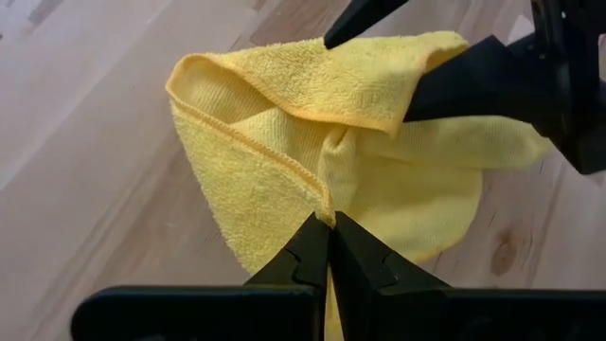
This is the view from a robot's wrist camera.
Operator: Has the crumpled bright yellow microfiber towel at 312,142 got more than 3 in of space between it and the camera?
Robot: yes
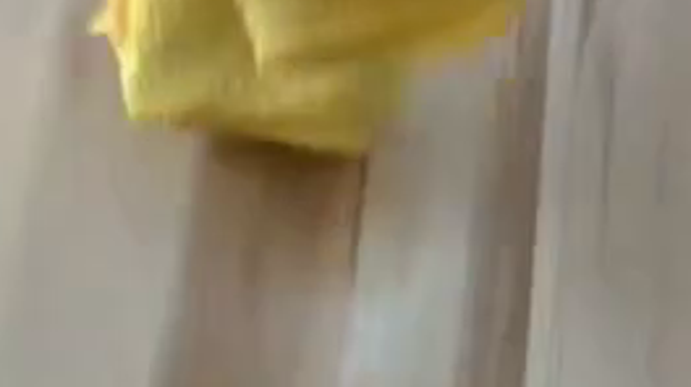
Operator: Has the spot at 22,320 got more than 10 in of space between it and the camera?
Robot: no
